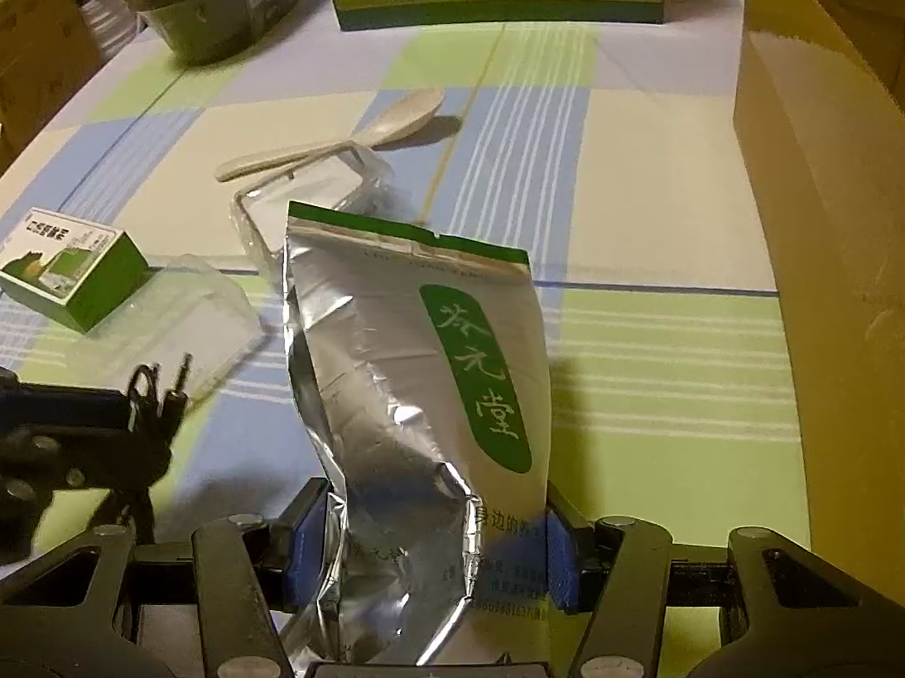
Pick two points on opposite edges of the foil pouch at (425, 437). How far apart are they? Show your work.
Real span ≈ 5.0 cm
Endpoints: (310, 437), (549, 439)
Apparent span = √((549 − 310)² + (439 − 437)²) = 239 px
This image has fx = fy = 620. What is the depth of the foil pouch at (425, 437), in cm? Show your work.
Depth = focal length × real span ÷ apparent span = 620 × 5.0 ÷ 239 = 13.0 cm
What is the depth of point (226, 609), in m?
0.069
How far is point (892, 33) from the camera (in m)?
0.239
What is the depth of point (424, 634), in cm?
10.4
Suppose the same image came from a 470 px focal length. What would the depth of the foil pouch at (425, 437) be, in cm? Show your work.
Depth = focal length × real span ÷ apparent span = 470 × 5.0 ÷ 239 = 9.8 cm
